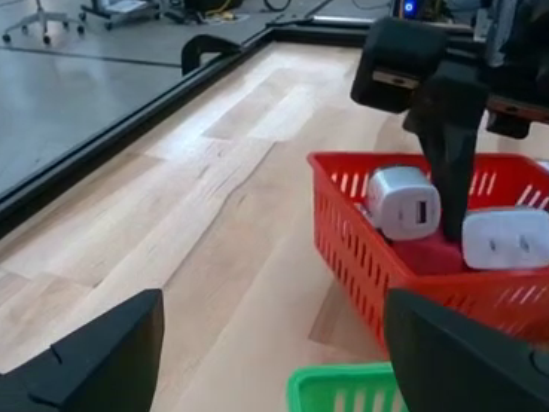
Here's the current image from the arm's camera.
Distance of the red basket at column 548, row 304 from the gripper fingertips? That's about 17.4cm.
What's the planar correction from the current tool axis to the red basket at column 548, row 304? It's 13.4cm to the right and 5.5cm down in the gripper's frame.
